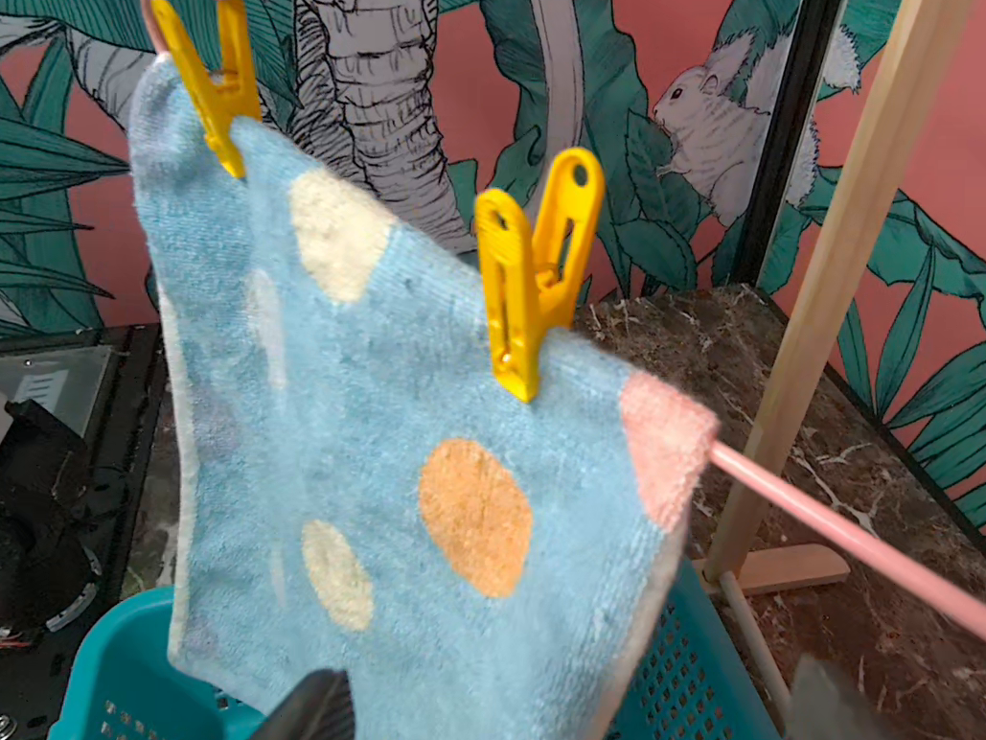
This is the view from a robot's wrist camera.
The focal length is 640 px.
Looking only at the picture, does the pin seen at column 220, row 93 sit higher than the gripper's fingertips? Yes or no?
Yes.
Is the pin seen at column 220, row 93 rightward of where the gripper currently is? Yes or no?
no
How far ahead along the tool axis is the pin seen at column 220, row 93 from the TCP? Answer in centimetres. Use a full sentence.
Along the gripper's pointing direction, the pin seen at column 220, row 93 lies ahead of the fingertips by 16.5 cm.
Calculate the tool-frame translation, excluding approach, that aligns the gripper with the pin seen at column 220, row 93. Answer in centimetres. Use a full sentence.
To center the pin seen at column 220, row 93 on the tool axis, the gripper moves 11.7 cm left and 5.8 cm up.
